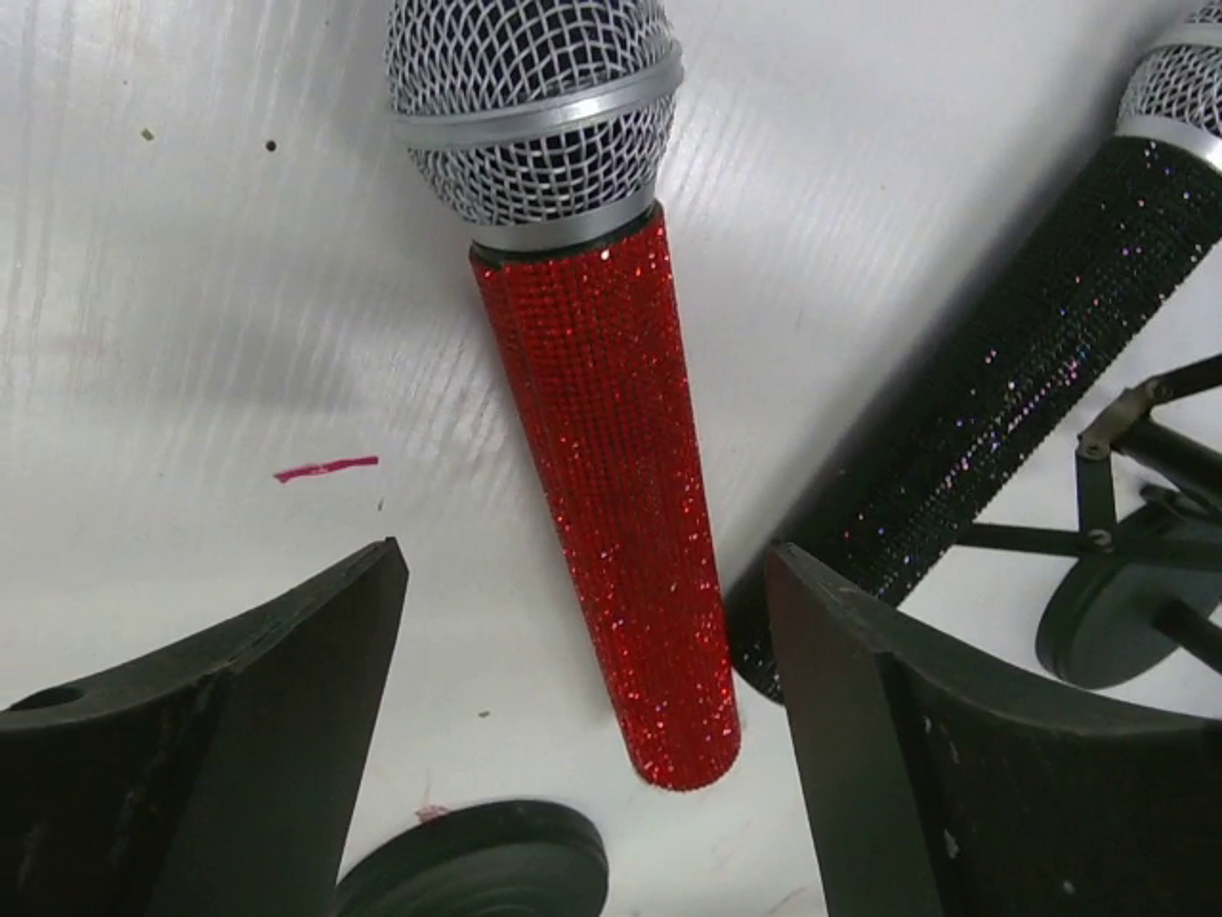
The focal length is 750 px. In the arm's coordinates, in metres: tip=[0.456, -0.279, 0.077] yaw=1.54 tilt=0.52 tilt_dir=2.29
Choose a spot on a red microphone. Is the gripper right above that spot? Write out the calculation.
Red microphone: at (608, 518)
Where the gripper would land: (536, 484)
Gap right in the image ≈ 0.013 m
Gap up in the image ≈ -0.007 m
Image right, in the arm's axes = (cos(yaw), sin(yaw)) = (cos(1.54), sin(1.54)) = (0.031, 1.000)
Image up, in the arm's axes = (-sin(yaw), cos(yaw)) = (-1.000, 0.031)
Move = gap right * image right + gap up * image up = 0.013 * (0.031, 1.000) + (-0.007) * (-1.000, 0.031) = (0.007, 0.013) m
Target = tip + move = (0.456, -0.279) + (0.007, 0.013) = (0.463, -0.266) m
Length of the move = sqrt(0.007^2 + 0.013^2) = 0.015 m
Lined up (within 0.02 m)? 0.015 < 0.02, so yes
